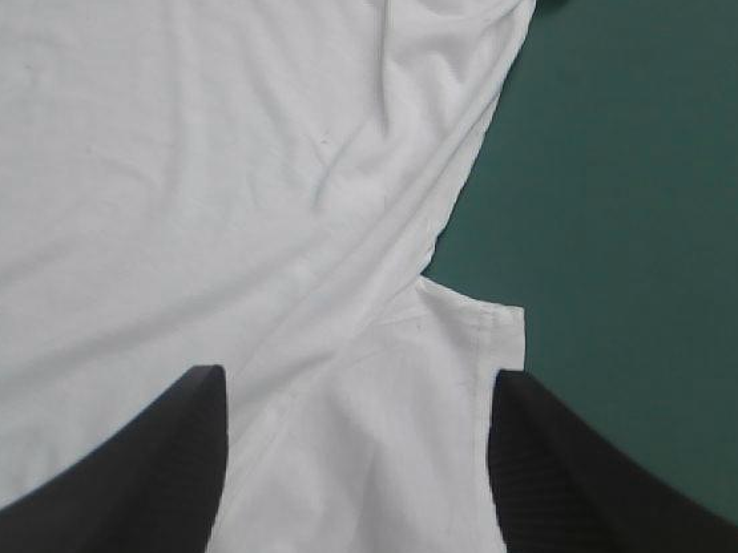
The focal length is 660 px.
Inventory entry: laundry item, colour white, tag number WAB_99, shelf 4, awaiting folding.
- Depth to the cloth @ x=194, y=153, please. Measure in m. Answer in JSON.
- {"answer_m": 0.397}
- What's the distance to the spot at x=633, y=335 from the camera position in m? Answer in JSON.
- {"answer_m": 0.353}
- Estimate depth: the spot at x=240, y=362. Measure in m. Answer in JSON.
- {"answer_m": 0.355}
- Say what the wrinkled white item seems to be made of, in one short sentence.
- It seems to be made of soft, thin fabric.
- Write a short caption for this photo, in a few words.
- Gripper above a rumpled white garment
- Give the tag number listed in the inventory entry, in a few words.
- WAB_99
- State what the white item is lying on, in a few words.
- On a dark green surface
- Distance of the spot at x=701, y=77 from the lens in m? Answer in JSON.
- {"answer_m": 0.397}
